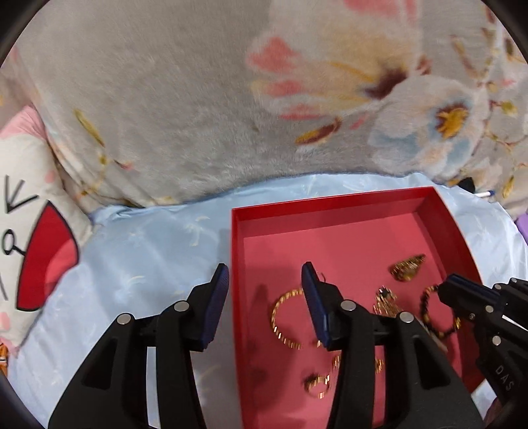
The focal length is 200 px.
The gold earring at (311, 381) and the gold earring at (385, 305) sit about 0.100 metres from each other.
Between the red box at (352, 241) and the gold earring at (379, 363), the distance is 0.134 metres.
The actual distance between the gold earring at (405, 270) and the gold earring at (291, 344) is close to 0.135 metres.
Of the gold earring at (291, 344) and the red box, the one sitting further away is the red box.
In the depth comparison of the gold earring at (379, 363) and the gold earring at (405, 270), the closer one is the gold earring at (379, 363).
